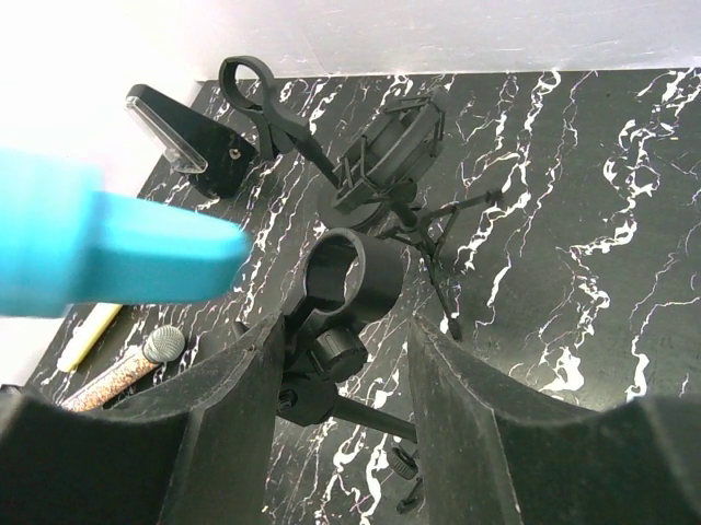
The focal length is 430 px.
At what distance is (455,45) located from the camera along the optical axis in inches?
22.39

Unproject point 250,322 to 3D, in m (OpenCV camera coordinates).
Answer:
(-0.140, 0.077, 0.598)

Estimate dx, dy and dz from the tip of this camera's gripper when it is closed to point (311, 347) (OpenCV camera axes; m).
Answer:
(-0.012, 0.008, -0.003)

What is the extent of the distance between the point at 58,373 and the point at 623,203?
0.906 m

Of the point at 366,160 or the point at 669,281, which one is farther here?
the point at 669,281

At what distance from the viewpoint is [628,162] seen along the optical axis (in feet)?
1.455

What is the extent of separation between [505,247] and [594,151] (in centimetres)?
14.3

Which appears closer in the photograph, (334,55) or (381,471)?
(381,471)

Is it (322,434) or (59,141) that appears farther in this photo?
(59,141)

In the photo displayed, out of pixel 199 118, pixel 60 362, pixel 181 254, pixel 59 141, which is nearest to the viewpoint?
pixel 181 254

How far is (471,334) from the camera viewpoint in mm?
448

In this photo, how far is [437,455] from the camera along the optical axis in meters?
0.098

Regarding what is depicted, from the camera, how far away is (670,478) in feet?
0.106

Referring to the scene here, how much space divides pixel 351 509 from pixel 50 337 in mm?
755

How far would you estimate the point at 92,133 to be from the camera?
0.836 m

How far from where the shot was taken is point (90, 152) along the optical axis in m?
0.843

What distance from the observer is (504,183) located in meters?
0.501

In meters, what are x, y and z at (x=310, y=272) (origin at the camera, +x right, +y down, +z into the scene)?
(-0.015, 0.002, 0.159)

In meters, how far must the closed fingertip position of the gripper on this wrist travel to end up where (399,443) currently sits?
0.332

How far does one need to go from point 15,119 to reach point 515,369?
884 mm

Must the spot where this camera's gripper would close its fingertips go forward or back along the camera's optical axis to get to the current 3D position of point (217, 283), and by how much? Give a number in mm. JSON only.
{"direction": "back", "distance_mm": 51}

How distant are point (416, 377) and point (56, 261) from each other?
0.313ft

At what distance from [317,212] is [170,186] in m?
0.384

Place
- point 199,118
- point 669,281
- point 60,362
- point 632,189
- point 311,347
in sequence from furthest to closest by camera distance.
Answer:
point 60,362
point 199,118
point 632,189
point 669,281
point 311,347

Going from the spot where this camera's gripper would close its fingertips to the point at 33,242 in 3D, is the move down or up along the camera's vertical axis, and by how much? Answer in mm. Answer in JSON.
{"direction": "up", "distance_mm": 24}

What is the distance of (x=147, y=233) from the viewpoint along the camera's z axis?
86 millimetres

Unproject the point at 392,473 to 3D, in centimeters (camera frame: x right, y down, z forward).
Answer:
(4.2, 20.7, 42.9)
